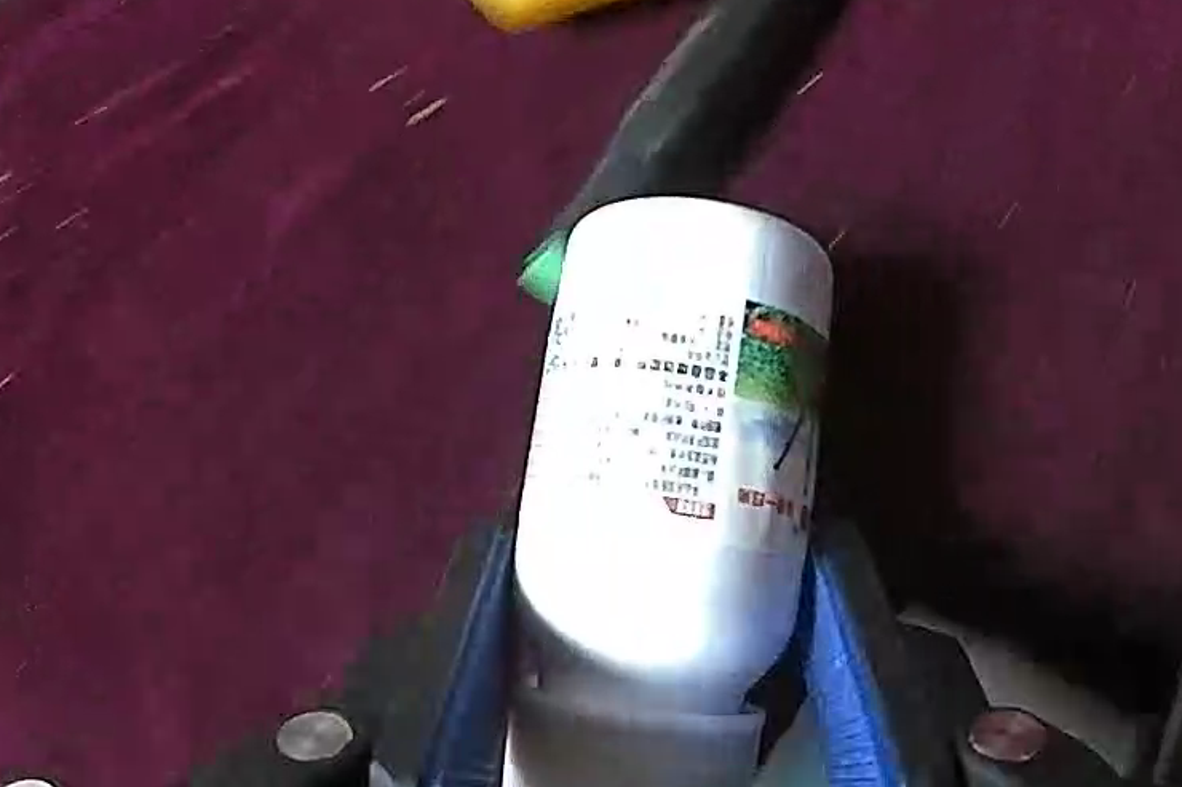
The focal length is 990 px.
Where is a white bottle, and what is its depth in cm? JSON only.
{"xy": [670, 471], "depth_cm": 9.8}
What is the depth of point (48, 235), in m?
0.24
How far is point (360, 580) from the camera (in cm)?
16.3
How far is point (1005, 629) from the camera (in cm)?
11.9
